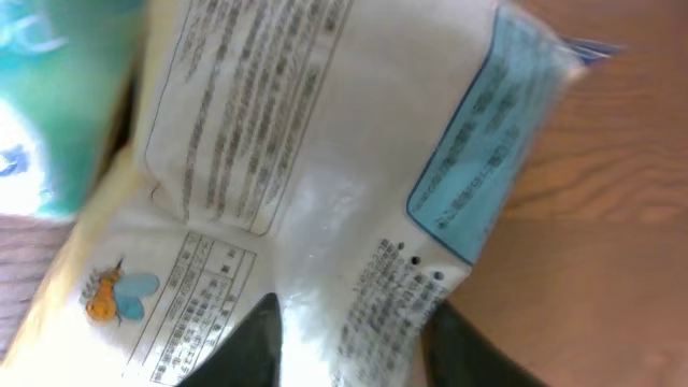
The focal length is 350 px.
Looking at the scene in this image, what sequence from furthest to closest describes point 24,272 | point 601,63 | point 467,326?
point 601,63, point 24,272, point 467,326

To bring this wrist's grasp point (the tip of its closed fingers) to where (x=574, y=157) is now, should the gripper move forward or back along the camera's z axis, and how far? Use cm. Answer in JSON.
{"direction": "forward", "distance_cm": 16.4}

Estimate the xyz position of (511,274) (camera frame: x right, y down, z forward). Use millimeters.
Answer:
(118, 57, 240)

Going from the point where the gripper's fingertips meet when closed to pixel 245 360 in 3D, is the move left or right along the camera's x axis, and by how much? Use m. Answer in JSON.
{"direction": "left", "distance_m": 0.017}

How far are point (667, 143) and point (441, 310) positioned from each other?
40.2 cm

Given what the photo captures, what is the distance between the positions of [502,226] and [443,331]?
17.6 cm

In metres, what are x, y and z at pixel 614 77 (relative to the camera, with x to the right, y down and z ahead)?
(0.215, -0.090, 0.272)

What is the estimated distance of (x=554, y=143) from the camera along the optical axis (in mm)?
243

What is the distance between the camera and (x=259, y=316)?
0.255ft

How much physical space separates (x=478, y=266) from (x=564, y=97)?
5.30 inches

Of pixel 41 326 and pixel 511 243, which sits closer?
pixel 41 326

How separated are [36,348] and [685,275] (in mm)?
603

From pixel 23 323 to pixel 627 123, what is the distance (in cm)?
40.3

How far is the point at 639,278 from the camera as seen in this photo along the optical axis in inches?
13.91

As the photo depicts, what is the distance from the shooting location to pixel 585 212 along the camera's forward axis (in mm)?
279

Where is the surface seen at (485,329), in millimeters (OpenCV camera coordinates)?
(97, 93, 234)

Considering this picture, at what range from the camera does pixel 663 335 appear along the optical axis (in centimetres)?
41.2

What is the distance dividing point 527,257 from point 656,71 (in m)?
0.22

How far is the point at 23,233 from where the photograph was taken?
107 mm

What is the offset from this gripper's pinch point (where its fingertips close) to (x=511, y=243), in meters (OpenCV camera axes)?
(0.115, 0.000, 0.139)

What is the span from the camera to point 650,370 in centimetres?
40.7

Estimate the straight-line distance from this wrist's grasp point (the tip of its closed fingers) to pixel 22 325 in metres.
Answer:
0.10

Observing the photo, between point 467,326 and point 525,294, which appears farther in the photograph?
point 525,294

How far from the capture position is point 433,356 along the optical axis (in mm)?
82

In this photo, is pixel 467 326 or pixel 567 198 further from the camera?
pixel 567 198

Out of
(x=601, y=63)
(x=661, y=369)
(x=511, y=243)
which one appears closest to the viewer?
(x=511, y=243)

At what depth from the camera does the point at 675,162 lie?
0.36 m
